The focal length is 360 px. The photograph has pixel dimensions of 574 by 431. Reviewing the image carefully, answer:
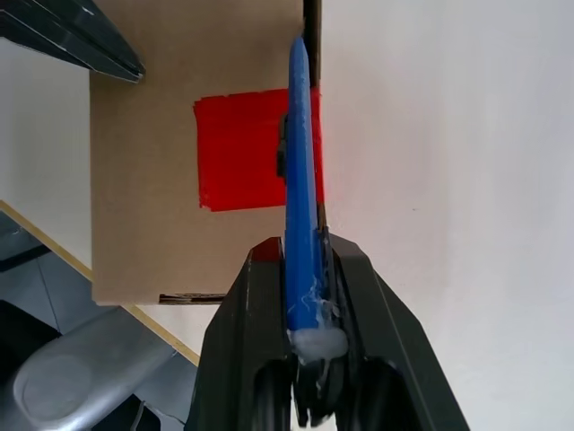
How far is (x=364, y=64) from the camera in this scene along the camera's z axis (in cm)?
21.8

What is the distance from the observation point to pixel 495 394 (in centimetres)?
22.4

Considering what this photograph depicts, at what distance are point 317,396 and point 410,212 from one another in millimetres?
181

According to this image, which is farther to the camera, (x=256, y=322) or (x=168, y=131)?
(x=168, y=131)

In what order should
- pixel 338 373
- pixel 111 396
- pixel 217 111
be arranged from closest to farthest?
pixel 338 373 → pixel 217 111 → pixel 111 396

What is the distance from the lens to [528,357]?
0.22 m

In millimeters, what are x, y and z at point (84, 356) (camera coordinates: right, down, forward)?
(-193, 140, 343)

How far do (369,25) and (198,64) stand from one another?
12.4 centimetres

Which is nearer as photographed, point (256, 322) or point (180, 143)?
point (256, 322)

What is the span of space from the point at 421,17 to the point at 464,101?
5.8cm

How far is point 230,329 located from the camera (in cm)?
6.4

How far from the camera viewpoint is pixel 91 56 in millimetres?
137

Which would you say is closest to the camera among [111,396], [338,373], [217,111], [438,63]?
[338,373]

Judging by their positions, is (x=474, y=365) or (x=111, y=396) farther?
(x=111, y=396)

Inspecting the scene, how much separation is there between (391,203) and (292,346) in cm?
17.7

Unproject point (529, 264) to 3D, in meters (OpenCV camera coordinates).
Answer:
(0.157, 0.032, 0.220)

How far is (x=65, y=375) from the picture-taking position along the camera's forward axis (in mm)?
322

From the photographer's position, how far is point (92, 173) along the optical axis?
151 mm

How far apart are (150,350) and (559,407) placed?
1.223 feet

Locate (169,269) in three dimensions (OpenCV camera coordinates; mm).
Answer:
(-47, 24, 149)

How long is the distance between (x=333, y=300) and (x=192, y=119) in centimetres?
11.0

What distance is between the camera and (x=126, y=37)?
0.15 m

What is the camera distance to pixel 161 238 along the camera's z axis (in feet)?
0.49
